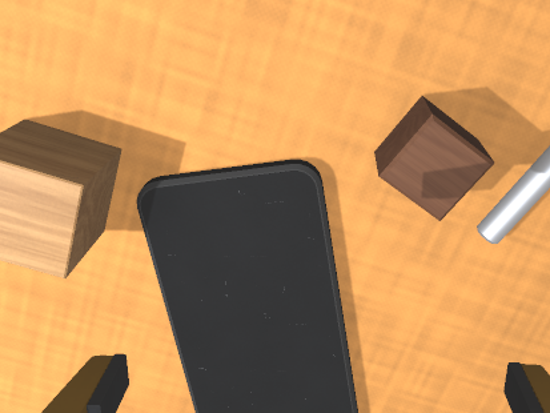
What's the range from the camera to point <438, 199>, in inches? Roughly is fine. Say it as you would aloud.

Seven inches.

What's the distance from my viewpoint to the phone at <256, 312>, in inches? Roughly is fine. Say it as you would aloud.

Nine inches.

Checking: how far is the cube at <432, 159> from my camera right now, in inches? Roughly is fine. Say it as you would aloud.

Seven inches.

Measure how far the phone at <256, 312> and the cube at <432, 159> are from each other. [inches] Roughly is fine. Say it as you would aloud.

Four inches.

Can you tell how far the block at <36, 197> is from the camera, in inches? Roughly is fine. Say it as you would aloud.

Eight inches.

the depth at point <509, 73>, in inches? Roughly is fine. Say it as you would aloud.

Eight inches.

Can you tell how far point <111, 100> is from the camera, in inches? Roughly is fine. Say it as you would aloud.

Eight inches.

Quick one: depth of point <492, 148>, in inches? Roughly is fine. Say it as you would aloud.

Eight inches.

